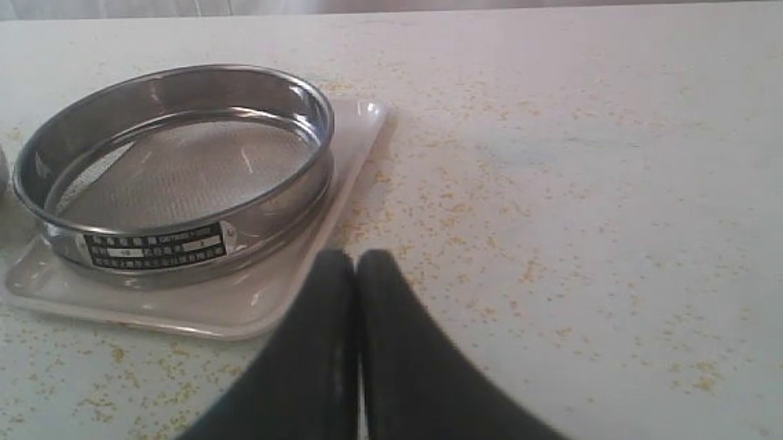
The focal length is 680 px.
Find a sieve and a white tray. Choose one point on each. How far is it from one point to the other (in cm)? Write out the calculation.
Sieve: pixel (194, 168), depth ≈ 50.1 cm
White tray: pixel (240, 305), depth ≈ 37.7 cm
Offset across the image ≈ 8.6 cm
Depth offset = 50.1 - 37.7 = 12.4 cm
Distance = √(offset across the image² + depth offset²) = √(8.6² + 12.4²) = 15.1 cm
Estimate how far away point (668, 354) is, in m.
0.318
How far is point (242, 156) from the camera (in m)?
0.507
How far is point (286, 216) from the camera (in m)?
0.406
